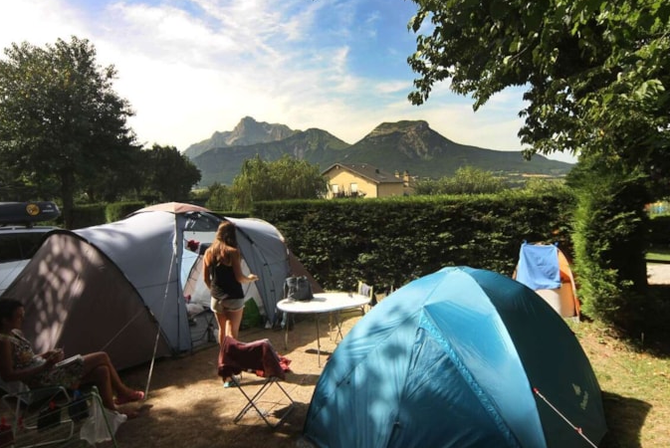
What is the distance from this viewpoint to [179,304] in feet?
20.1

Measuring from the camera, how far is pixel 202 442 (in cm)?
391

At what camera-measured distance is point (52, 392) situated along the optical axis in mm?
3909

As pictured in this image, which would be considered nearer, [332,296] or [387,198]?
[332,296]

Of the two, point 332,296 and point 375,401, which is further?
point 332,296

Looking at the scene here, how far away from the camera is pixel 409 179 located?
73470 millimetres

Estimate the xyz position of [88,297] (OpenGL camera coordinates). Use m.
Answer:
(-3.12, -0.93, -5.33)

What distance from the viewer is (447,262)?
28.7 ft

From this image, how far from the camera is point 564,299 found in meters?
6.95

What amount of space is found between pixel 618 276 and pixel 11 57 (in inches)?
1267

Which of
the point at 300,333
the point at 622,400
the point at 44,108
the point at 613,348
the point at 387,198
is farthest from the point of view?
the point at 44,108

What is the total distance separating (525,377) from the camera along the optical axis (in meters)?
2.86

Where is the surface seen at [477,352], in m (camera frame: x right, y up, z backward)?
(1.05, -0.95, -2.98)

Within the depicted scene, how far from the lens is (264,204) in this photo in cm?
1121

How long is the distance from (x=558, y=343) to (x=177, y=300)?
495 cm

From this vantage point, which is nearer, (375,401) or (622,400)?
(375,401)

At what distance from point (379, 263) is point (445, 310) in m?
6.27

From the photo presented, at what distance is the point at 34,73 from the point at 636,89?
3008 centimetres

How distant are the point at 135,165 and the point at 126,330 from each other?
1130 inches

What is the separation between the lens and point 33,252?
26.1 ft

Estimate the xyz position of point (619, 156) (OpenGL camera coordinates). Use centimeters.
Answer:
(440, 103, -618)

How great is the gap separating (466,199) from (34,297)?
293 inches

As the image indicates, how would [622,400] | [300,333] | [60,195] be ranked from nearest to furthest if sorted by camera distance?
[622,400], [300,333], [60,195]
